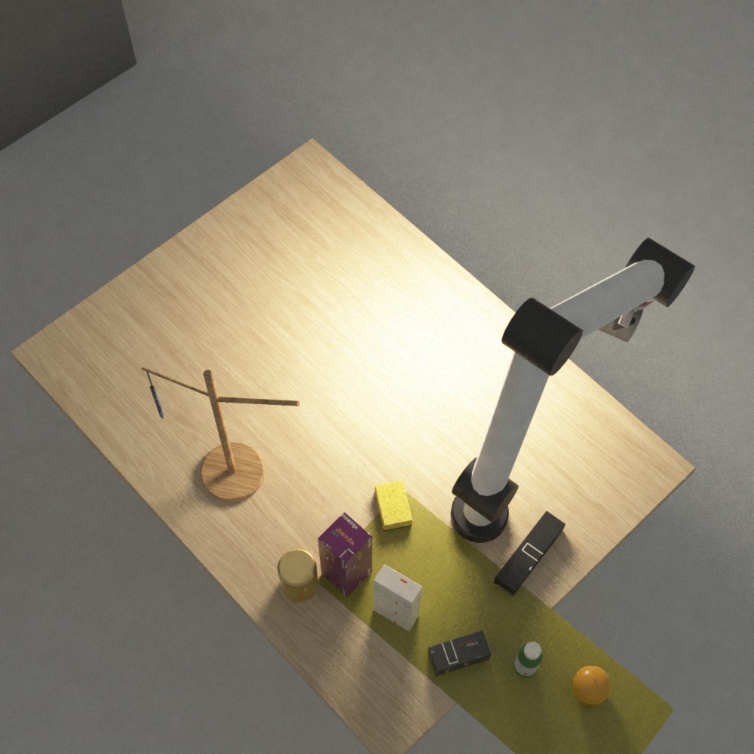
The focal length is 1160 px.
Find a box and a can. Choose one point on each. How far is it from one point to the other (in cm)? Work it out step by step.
Box: pixel (345, 554), depth ≈ 211.3 cm
Can: pixel (298, 575), depth ≈ 218.8 cm
Difference across the image ≈ 10.5 cm
Depth difference = 218.8 − 211.3 = 7.5 cm
Distance = √(difference across the image² + depth difference²) = √(10.5² + 7.5²) = 12.9 cm
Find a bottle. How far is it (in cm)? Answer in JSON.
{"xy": [528, 660], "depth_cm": 212.6}
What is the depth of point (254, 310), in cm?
259.8
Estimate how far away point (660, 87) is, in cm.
375.5
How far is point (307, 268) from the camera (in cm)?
265.3
